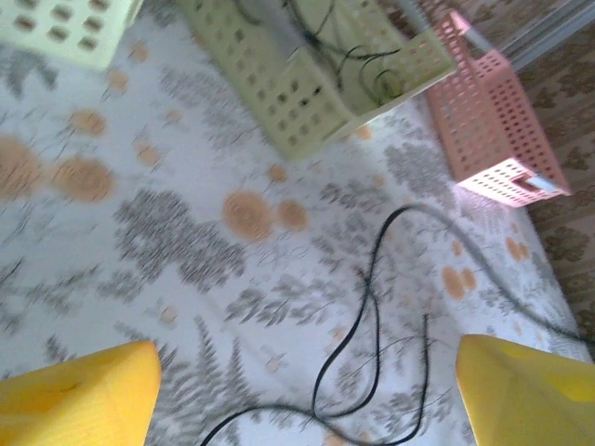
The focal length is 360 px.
- From this vantage point, how far off is the pink basket seen at <493, 138>? Answer in cm. A rough figure will do.
- 47 centimetres
- From this vantage point, how far off is the surface at <215, 371>? Answer in cm. A rough figure will do.
- 21 centimetres
- From this vantage point, how far off is the surface at <514, 216>? Answer in cm. A rough figure will do.
- 61 centimetres
- From this vantage point, how far off is the surface at <561, 203>? Answer in cm. A rough figure will do.
- 68 centimetres
